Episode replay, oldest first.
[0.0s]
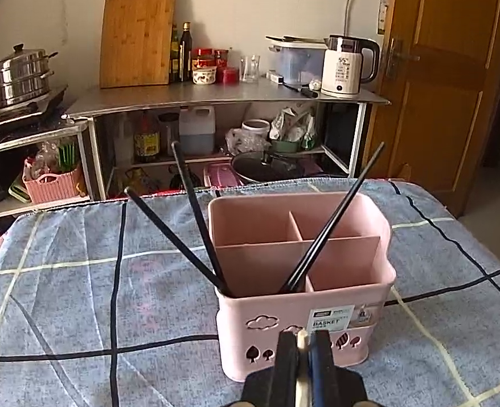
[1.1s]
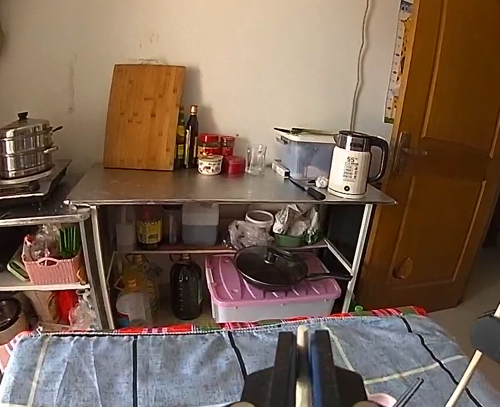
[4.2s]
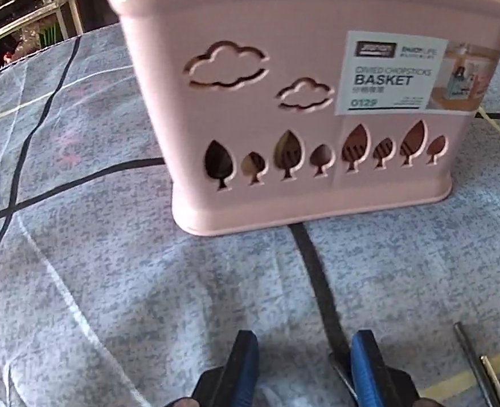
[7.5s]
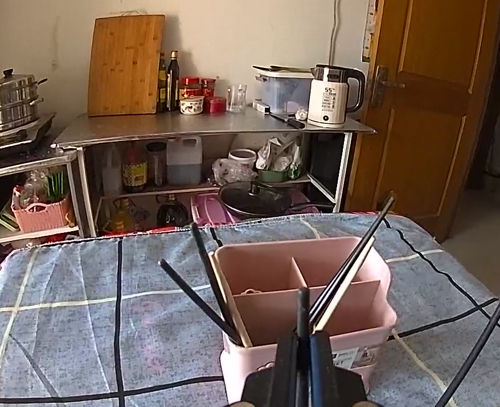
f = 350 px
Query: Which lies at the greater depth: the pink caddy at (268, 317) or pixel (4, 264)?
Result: Pixel (4, 264)
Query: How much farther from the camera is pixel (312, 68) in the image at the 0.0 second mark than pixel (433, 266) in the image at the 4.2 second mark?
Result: 125.1 cm
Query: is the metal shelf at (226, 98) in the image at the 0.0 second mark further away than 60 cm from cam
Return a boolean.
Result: True
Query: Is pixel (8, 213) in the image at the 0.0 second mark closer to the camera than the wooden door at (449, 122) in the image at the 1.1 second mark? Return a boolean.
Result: True
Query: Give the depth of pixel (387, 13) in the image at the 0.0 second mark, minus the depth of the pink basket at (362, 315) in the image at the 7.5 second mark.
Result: 91.7 cm
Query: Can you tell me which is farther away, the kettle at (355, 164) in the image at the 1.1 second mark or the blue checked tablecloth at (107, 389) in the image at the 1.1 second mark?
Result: The kettle
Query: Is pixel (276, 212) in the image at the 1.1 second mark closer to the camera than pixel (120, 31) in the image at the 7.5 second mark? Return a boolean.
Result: False
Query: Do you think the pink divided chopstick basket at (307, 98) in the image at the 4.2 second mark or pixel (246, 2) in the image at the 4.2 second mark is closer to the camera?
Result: Pixel (246, 2) in the image at the 4.2 second mark
